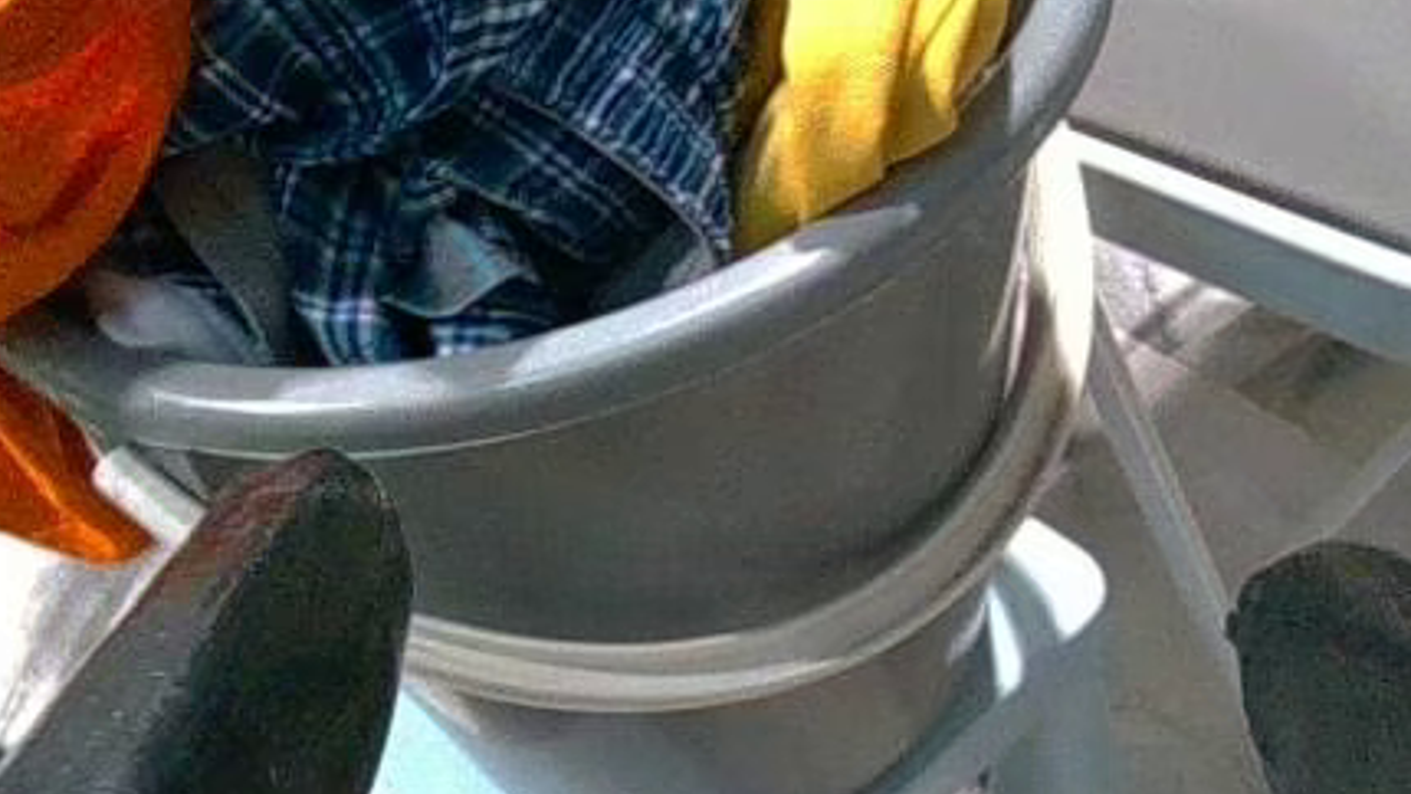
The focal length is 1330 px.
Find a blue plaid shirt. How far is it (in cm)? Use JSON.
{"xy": [470, 27], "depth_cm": 25.0}
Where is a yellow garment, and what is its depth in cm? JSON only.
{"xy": [881, 11], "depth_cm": 26.1}
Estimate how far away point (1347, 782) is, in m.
0.088
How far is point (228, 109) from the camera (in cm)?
25.9
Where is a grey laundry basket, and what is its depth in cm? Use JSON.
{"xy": [644, 480], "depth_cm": 29.0}
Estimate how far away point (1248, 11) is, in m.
0.584
